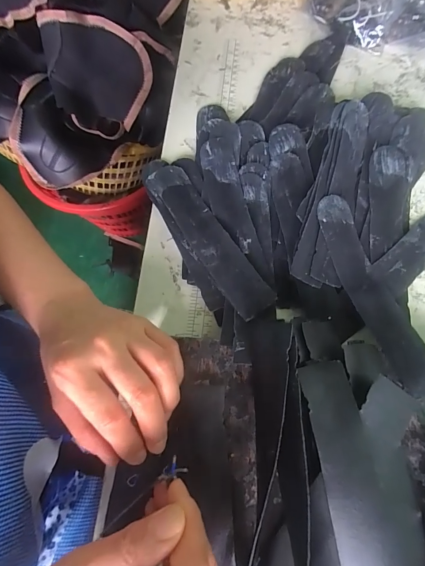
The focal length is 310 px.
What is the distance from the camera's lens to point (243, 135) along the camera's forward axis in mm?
327

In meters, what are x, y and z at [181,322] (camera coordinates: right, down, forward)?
(-0.027, 0.035, 0.297)

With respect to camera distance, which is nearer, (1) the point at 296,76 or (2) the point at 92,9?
(1) the point at 296,76

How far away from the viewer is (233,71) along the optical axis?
0.374m

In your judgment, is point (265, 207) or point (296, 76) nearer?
point (265, 207)

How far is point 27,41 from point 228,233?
0.702m

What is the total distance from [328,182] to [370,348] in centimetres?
15.6

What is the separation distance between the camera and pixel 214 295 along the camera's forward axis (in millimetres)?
290

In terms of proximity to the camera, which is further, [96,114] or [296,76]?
[96,114]

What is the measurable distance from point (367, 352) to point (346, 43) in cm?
36.3

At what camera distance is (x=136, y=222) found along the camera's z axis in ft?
3.531

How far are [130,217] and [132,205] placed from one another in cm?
7.6

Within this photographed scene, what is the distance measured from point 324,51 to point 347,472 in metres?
0.428

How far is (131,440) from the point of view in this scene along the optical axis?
225 millimetres

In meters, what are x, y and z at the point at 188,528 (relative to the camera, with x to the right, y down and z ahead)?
(-0.011, 0.132, 0.177)

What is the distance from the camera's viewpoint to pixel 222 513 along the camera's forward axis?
0.225 meters

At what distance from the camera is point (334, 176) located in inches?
11.26

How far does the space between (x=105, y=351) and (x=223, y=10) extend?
45.9 cm

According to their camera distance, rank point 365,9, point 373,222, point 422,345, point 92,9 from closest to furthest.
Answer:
point 422,345 → point 373,222 → point 365,9 → point 92,9

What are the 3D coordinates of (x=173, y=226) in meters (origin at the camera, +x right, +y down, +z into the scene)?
(-0.036, -0.057, 0.312)

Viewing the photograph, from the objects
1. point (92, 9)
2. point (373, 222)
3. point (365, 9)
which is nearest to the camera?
point (373, 222)

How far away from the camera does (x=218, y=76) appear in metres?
0.377

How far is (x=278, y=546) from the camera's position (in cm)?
21.4
